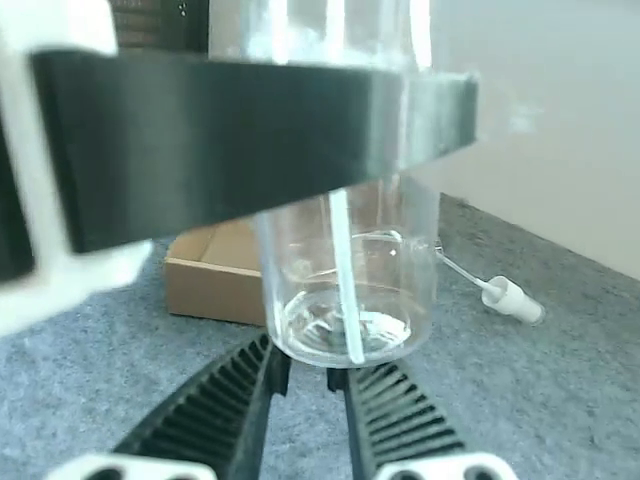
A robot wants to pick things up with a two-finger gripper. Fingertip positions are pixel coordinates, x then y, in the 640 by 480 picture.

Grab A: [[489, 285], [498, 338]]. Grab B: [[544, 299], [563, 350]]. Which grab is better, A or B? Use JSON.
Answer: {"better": "A", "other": "misses"}

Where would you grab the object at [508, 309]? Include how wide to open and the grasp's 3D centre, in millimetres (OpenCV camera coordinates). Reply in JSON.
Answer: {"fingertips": [[453, 316], [549, 308]], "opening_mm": 79, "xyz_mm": [120, 50, 316]}

